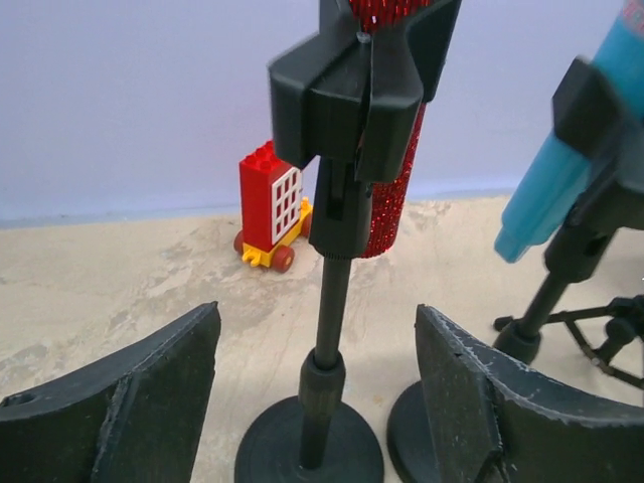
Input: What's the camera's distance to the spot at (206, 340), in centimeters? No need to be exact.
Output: 14 cm
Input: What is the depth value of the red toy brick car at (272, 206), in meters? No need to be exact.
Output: 0.41 m
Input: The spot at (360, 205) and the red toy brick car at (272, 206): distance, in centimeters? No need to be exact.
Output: 28 cm
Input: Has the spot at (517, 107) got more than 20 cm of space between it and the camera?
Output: yes
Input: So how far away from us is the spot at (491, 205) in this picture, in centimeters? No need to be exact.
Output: 59 cm
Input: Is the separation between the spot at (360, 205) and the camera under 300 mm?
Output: yes
